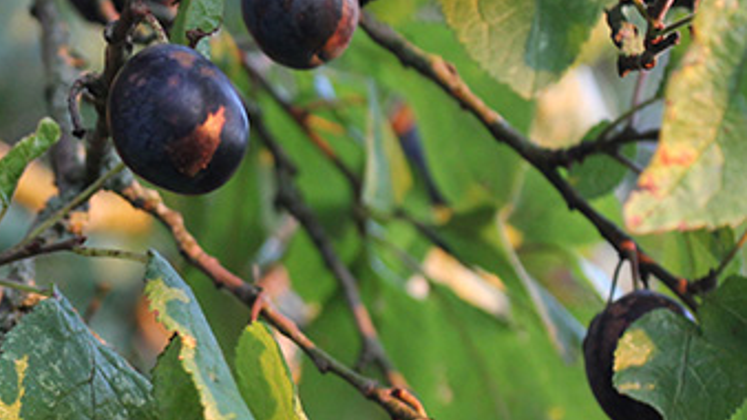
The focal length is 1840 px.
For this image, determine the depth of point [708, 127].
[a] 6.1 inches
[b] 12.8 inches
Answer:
b
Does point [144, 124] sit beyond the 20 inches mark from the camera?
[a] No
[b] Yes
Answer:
a
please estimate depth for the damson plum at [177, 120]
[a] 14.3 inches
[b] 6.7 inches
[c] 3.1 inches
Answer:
a
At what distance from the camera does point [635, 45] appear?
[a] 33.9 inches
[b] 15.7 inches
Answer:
b
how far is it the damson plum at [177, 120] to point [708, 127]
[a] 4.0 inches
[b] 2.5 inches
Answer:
a
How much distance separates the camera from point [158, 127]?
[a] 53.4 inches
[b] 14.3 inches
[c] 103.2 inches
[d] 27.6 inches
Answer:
b
